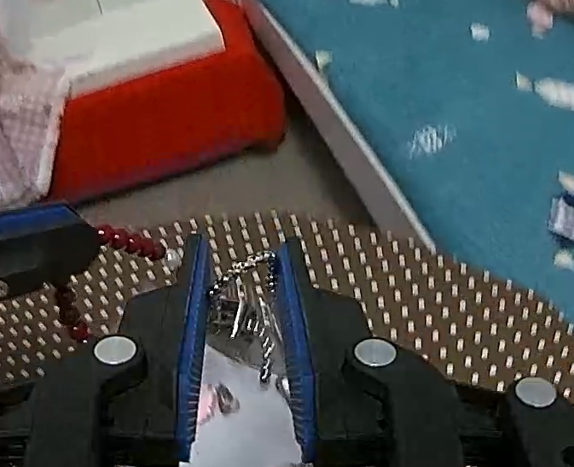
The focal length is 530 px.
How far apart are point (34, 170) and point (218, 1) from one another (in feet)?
2.27

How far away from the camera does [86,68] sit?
1.10 meters

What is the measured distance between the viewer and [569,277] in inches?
24.48

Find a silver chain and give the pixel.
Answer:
(265, 352)

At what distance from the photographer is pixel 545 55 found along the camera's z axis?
90.0cm

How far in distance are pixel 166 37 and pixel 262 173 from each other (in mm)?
430

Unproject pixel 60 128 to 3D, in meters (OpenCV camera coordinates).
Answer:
(-0.514, -0.225, 1.104)

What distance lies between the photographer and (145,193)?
1.37m

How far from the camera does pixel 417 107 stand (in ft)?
2.79

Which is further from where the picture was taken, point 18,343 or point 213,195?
point 213,195

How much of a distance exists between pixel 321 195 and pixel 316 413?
1.24 m

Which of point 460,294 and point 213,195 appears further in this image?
point 213,195

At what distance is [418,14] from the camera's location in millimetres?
1027

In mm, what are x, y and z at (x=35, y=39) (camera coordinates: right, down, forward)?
(-685, -506, 1244)

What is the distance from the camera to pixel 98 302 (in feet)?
1.14

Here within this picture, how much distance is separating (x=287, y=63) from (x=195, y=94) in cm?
22.7

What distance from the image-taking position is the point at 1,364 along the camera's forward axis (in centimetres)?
31.9

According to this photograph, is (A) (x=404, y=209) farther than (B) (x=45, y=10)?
No
